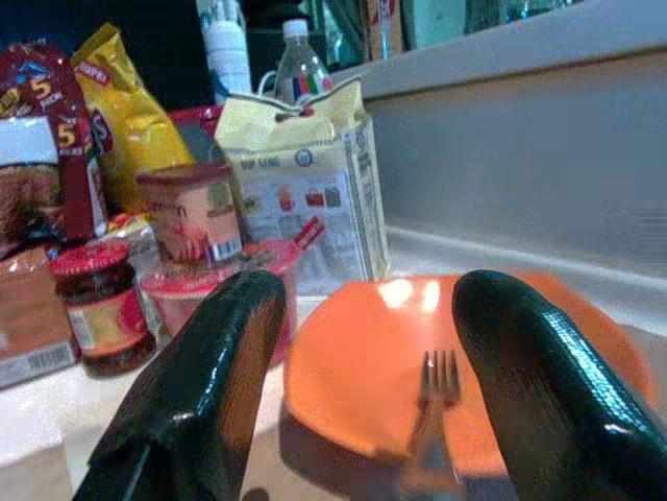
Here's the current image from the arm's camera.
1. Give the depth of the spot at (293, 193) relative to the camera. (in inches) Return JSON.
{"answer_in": 16.8}
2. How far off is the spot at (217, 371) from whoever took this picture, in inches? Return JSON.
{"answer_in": 2.5}
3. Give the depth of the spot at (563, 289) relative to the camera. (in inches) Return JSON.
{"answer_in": 11.1}
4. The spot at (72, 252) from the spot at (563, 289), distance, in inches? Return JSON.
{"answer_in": 15.5}
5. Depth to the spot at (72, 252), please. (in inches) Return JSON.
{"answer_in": 14.5}
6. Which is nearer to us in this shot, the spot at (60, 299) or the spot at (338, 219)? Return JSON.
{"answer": "spot at (60, 299)"}
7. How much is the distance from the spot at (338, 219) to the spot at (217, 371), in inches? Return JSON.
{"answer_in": 14.4}
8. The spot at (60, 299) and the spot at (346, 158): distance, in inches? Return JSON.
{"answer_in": 10.9}
